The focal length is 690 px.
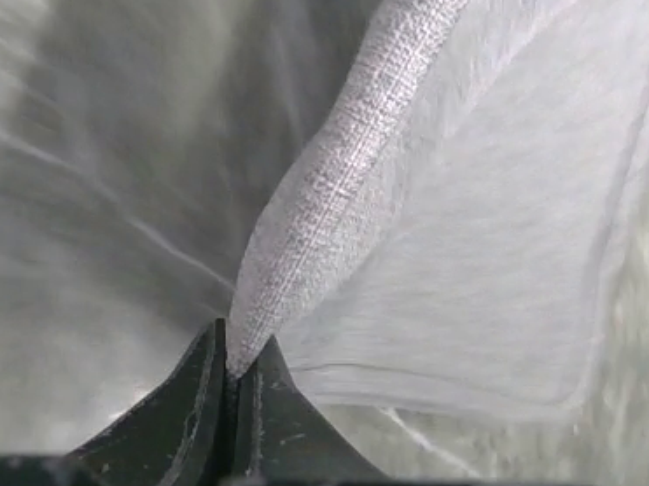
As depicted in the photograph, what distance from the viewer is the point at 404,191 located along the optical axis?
25.0 cm

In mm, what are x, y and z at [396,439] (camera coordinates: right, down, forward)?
(28, 77, 269)

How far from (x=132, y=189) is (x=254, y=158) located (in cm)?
4.2

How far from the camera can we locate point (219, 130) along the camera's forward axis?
0.726 feet

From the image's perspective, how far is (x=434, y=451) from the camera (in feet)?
0.915

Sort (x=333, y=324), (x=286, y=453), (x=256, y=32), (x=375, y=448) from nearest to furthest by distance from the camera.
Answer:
(x=286, y=453) → (x=256, y=32) → (x=333, y=324) → (x=375, y=448)

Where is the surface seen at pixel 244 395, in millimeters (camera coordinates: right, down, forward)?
(-12, 23, 103)

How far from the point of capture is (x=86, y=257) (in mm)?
207

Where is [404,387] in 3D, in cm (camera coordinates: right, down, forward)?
(3.1, 5.6, 26.5)

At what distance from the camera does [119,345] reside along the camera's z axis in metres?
0.214

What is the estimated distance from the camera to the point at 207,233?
0.223 meters

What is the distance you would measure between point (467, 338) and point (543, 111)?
94mm

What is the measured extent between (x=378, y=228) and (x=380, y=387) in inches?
2.42

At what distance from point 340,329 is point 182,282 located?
6.0 centimetres

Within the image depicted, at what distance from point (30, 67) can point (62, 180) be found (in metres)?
0.034

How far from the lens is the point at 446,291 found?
0.872ft

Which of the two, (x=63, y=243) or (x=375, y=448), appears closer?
(x=63, y=243)

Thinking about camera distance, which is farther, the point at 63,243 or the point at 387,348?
the point at 387,348

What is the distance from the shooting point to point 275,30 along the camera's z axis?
0.226 m

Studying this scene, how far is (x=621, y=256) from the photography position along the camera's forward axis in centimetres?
31.3

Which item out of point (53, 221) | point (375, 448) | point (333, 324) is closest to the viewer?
point (53, 221)

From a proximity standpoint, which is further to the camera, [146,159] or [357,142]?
[146,159]

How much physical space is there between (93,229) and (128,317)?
0.030m
